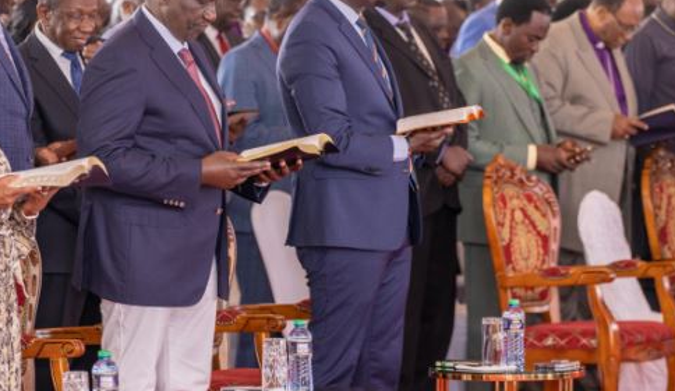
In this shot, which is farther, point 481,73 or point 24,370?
point 481,73

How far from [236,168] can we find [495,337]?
1357mm

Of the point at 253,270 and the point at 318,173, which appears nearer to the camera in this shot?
the point at 318,173

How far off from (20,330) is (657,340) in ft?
16.0

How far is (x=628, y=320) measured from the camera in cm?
1298

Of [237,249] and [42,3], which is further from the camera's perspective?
[237,249]

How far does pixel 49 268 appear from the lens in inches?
379

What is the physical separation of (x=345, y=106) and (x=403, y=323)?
1.06 metres

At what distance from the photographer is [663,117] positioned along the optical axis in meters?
13.1

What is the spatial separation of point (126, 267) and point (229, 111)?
225cm

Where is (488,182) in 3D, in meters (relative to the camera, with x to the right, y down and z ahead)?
(0.60, -0.05, 12.17)

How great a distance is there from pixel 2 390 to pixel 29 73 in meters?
2.53

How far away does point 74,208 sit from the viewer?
9648 mm

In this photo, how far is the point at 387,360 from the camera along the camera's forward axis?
9760mm

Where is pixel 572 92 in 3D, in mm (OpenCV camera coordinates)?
(1028, -448, 13472)

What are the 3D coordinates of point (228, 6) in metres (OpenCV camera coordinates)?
(-0.46, -0.80, 13.04)

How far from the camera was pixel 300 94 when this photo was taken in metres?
9.56

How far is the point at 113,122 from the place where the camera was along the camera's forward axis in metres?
8.36

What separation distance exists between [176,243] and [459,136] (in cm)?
369

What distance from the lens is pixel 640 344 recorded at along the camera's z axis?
12.1 m

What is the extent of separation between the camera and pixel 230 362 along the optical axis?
42.5 ft
